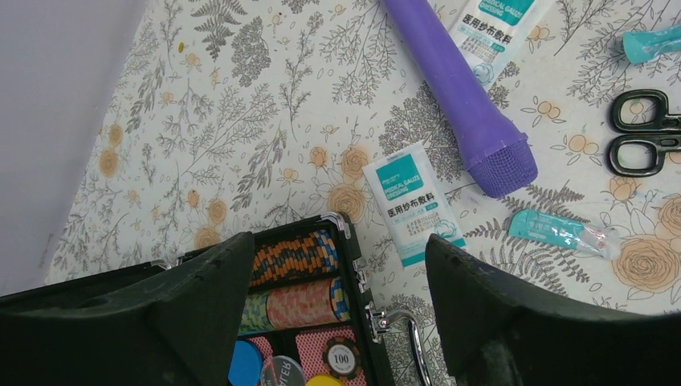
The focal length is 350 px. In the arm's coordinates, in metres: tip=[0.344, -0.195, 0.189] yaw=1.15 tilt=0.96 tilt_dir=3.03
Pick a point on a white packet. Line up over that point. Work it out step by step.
White packet: pixel (417, 212)
Where the gripper would land: (415, 222)
Error right in the image: about 0.002 m
Error up in the image: about 0.008 m
Image right, in the arm's axes = (cos(yaw), sin(yaw)) = (cos(1.15), sin(1.15)) = (0.408, 0.913)
Image up, in the arm's axes = (-sin(yaw), cos(yaw)) = (-0.913, 0.408)
Move = error right * image right + error up * image up = 0.002 * (0.408, 0.913) + 0.008 * (-0.913, 0.408) = (-0.006, 0.005) m
Target = tip + move = (0.344, -0.195) + (-0.006, 0.005) = (0.338, -0.190) m
Length of the move = sqrt((-0.006)^2 + 0.005^2) = 0.008 m
Lined up before moving (within 0.02 m)? 0.008 < 0.02, so yes
